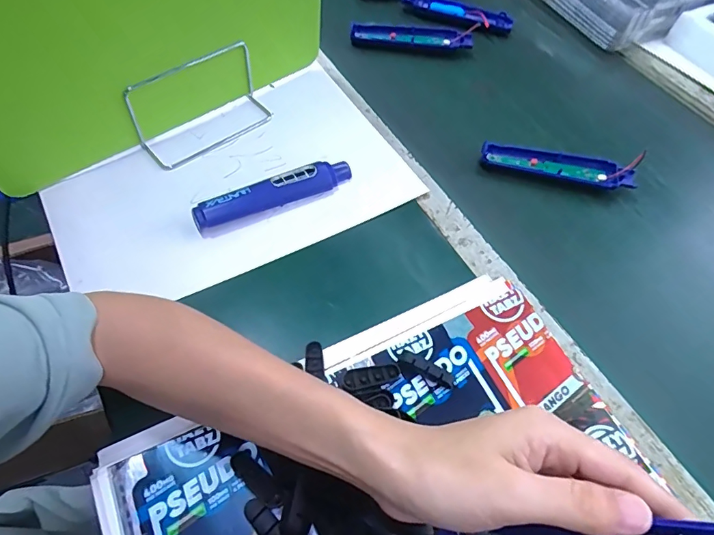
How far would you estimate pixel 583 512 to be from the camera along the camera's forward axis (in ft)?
0.667

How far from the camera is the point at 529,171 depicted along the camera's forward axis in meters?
0.547

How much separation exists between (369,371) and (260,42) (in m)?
0.388

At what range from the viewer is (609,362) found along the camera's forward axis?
548 millimetres

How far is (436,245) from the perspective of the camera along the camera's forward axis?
1.567 feet

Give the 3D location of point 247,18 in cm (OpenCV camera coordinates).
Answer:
(-11.3, -25.7, 46.9)

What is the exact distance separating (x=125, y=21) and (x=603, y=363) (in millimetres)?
592

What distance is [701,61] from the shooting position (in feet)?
2.219

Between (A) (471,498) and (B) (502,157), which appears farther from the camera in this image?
(B) (502,157)

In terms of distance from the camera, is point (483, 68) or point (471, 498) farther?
point (483, 68)

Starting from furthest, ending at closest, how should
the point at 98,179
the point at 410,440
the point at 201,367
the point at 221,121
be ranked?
the point at 221,121 → the point at 98,179 → the point at 201,367 → the point at 410,440

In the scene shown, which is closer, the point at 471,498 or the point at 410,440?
the point at 471,498

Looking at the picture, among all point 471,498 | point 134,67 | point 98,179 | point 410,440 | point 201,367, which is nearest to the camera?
point 471,498

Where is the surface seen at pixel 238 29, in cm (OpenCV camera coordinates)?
(-12.5, -24.8, 47.5)

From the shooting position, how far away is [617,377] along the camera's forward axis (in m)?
0.553

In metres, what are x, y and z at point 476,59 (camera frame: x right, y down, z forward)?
(0.168, -0.294, 0.660)

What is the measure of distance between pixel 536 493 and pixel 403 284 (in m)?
0.256

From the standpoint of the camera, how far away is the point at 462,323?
41.5 cm

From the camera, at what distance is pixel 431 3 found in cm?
71.6

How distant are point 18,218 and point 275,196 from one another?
131.2cm

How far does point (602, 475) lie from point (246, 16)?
0.489m

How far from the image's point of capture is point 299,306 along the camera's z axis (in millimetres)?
424

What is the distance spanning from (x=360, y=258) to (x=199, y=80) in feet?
0.889
